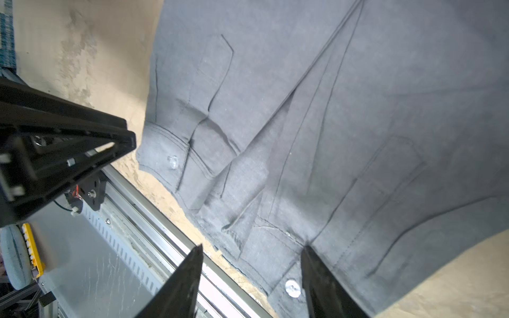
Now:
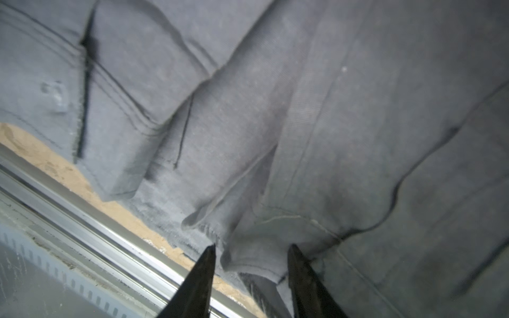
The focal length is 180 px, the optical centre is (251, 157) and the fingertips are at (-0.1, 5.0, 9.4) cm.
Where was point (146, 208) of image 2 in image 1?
[203, 222]
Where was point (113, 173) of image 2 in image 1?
[192, 198]
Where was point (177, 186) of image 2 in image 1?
[221, 208]
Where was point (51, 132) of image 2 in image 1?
[167, 178]
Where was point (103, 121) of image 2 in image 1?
[191, 173]
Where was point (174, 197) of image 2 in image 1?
[219, 215]
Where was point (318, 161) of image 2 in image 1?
[285, 195]
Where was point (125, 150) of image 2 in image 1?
[199, 187]
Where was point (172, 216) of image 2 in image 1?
[217, 228]
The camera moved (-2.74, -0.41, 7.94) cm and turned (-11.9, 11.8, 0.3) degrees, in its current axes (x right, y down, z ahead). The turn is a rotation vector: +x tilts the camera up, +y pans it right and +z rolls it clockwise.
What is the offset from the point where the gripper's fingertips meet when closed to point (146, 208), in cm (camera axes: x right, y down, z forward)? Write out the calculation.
Same point in image 1: (203, 222)
Lens distortion: small, but non-square pixels can throw off triangulation
Depth by eye ≈ 12.4 cm
Right of the camera ≈ -7.3 cm
Down from the camera ≈ 3.3 cm
Offset = (right, down, depth) − fingertips = (-7.3, 3.3, 12.4) − (-0.1, 5.0, 9.4) = (-7.2, -1.7, 3.0) cm
Between the fingers? no
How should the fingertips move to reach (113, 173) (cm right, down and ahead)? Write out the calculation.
Same point in image 1: (192, 198)
Lens distortion: small
With the camera's turn undone = (192, 198) rotated by (11.9, -11.8, -0.3) degrees = (150, 162)
Shift in x = 150 − 113 = 37 px
Pixels from centre = 150 − 251 = -101 px
Depth = (focal length × move right − pixels from centre × move ahead) / shift = (180 × (-2.74) − (-101) × 7.94) / 37 = (-493.2 − (-801.94)) / 37 = 308.74 / 37 = 8.3 cm
Right of the camera = (x − centre x) × depth / focal length = (113 − 251) × 8.3 / 180 = -6.4 cm
Down from the camera = (y − centre y) × depth / focal length = (173 − 157) × 8.3 / 180 = 0.7 cm
Offset = (right, down, depth) − fingertips = (-6.4, 0.7, 8.3) − (-0.1, 5.0, 9.4) = (-6.3, -4.3, -1.1) cm
Between the fingers? no
